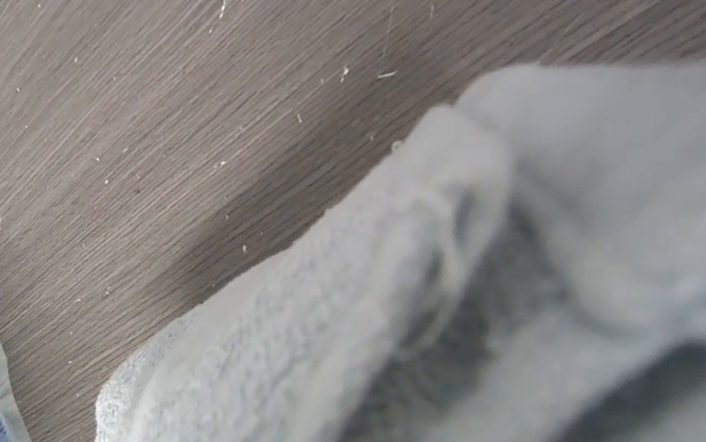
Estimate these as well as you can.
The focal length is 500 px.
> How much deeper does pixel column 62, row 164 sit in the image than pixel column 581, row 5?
7.3 centimetres
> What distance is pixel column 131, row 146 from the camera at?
25.9 centimetres
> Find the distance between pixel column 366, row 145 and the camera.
22.3 centimetres
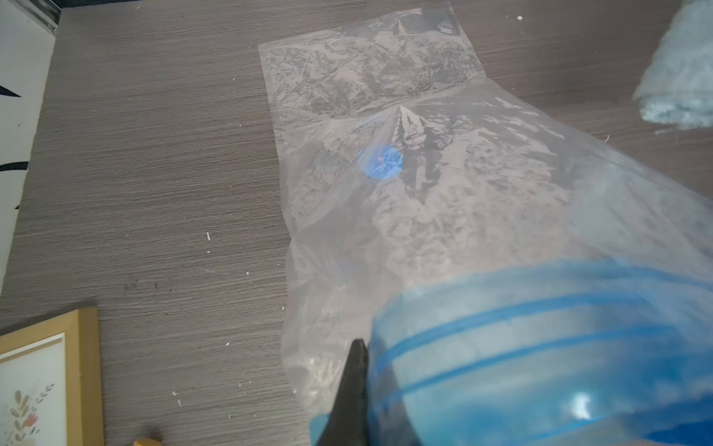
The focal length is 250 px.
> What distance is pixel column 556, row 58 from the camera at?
36.4 centimetres
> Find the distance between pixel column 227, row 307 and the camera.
28.6 centimetres
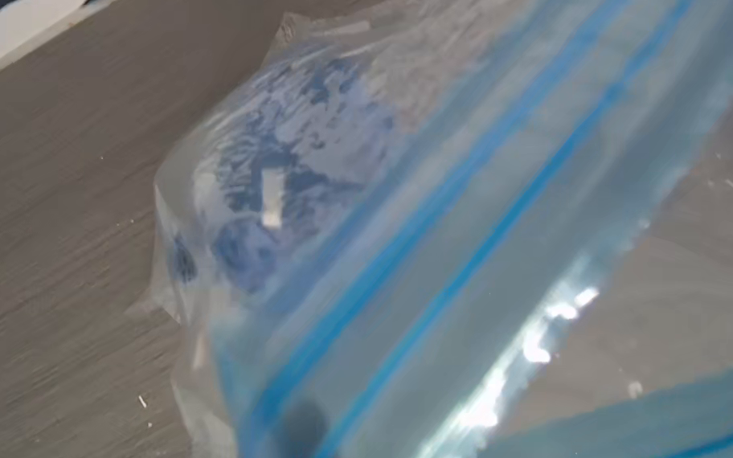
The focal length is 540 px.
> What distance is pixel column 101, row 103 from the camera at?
51.0 centimetres
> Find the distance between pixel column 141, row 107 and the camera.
50.4 centimetres
